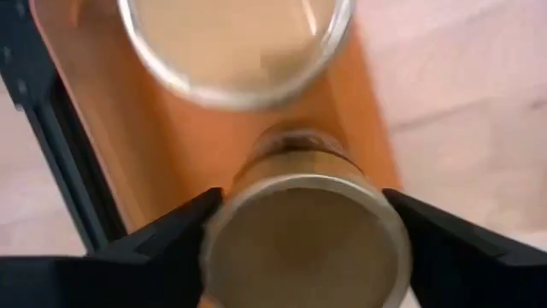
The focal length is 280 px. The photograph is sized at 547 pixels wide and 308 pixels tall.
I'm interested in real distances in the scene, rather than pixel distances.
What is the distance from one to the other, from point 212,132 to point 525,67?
0.19 m

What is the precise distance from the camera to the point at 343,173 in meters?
0.08

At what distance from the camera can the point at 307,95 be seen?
17.4cm

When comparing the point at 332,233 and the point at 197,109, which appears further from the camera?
the point at 197,109

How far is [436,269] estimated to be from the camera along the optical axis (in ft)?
0.25

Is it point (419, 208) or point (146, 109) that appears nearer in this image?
point (419, 208)

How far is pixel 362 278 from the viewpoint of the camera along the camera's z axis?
0.08m

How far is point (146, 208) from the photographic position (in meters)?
0.15

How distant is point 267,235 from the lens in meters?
0.08

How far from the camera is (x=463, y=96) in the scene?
0.542ft

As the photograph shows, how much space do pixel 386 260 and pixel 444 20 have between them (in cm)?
14.8

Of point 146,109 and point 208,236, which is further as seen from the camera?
point 146,109

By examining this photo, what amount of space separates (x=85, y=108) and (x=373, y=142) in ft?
0.52

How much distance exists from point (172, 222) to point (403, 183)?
0.15 meters

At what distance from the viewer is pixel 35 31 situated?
15.7cm

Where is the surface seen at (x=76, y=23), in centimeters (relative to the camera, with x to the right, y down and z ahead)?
(-9.7, -6.4, 13.3)

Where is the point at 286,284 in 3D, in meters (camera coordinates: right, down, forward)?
(0.003, 0.038, 0.081)
